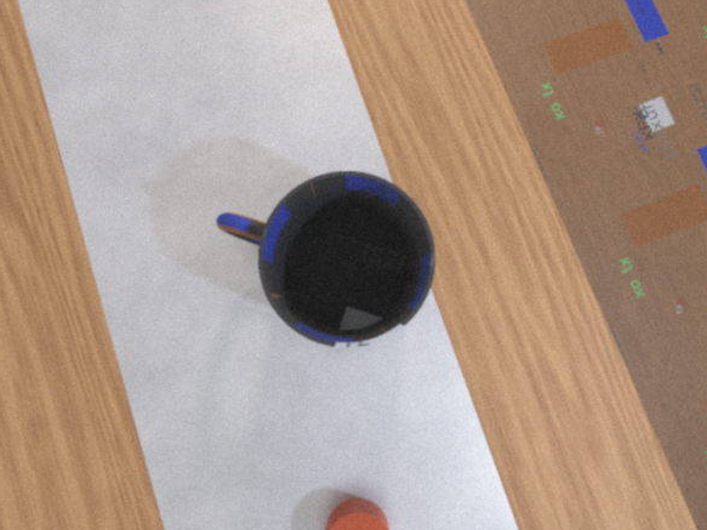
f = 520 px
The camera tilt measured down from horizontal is 86 deg.
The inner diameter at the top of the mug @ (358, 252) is 8 cm.
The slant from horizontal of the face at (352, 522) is 1 deg.
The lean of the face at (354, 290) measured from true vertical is 90 deg.
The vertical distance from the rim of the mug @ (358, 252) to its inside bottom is 8 cm.
